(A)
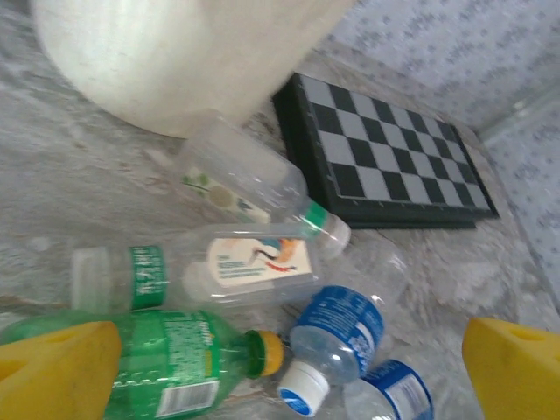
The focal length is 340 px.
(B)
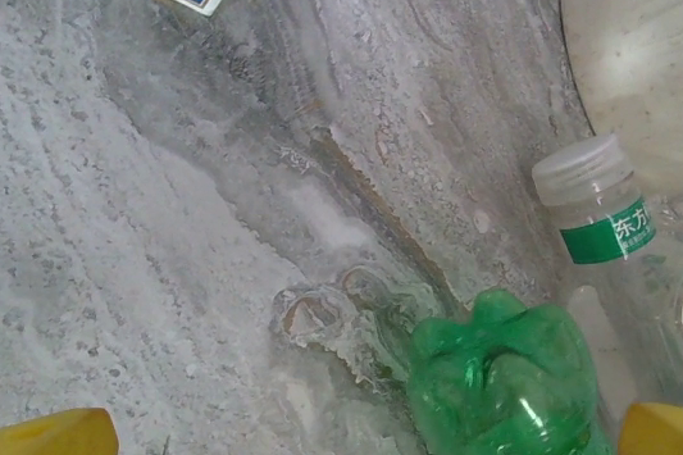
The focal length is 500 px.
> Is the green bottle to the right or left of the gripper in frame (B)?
Right.
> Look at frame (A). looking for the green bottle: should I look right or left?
Left.
